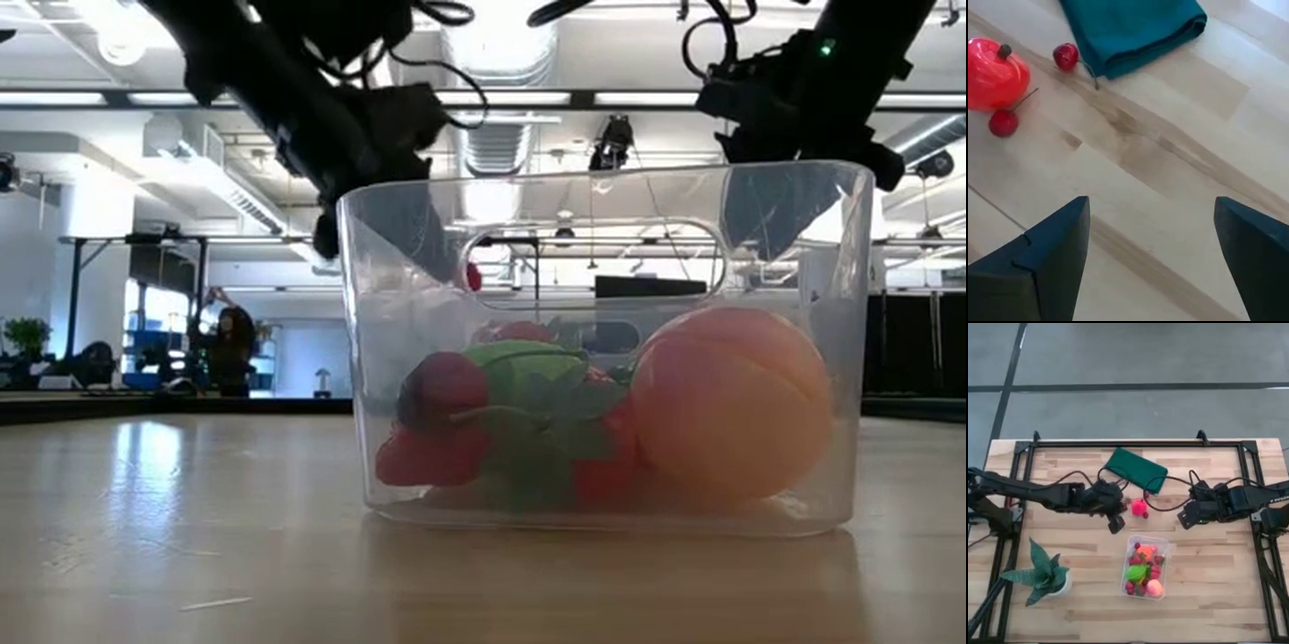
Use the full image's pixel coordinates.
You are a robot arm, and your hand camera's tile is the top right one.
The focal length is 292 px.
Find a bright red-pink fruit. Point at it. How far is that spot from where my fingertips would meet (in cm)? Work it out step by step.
Where the fingertips would meet: at (1161, 210), depth ≈ 10.9 cm
Bright red-pink fruit: at (983, 72), depth ≈ 21.6 cm
Ahead = object depth − fingertip depth = 21.6 − 10.9 = 10.7 cm
Right of the fingertips ≈ -12.2 cm
Down from the fingertips ≈ -8.4 cm
Straight-line distance = √(ahead² + right² + down²) = √(10.7² + (-12.2)² + (-8.4)²) = 18.3 cm
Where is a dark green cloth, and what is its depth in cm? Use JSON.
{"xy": [1133, 28], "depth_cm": 27.1}
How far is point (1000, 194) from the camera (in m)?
0.240
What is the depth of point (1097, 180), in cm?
24.4
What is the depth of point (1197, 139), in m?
0.255
